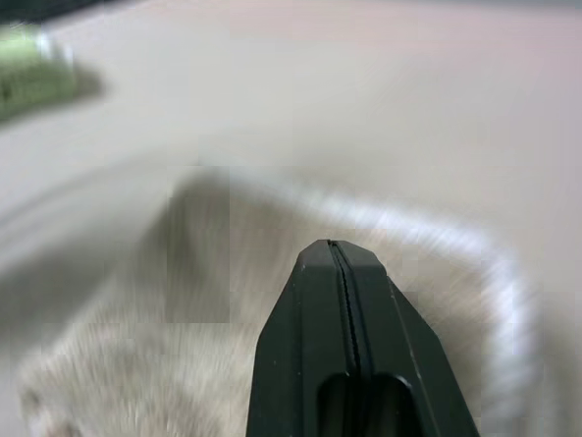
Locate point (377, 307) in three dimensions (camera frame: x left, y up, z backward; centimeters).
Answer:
(-1.5, -1.6, -6.8)

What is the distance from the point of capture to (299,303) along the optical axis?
6.9cm

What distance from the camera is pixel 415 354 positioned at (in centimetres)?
6.3

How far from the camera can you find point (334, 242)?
86mm

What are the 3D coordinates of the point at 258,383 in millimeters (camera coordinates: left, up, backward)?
(5, -25, -59)

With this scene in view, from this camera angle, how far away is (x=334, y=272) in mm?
74

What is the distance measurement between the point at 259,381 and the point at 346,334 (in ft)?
0.053

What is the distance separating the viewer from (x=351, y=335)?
0.065 m

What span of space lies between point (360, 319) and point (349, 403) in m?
0.013

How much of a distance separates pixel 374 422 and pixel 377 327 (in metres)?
0.015

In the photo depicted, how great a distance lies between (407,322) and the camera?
0.067 meters

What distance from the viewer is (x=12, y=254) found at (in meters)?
0.226

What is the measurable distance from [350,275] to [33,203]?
266mm

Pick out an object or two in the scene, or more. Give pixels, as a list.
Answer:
- towel [213, 301]

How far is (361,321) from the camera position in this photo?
66 millimetres
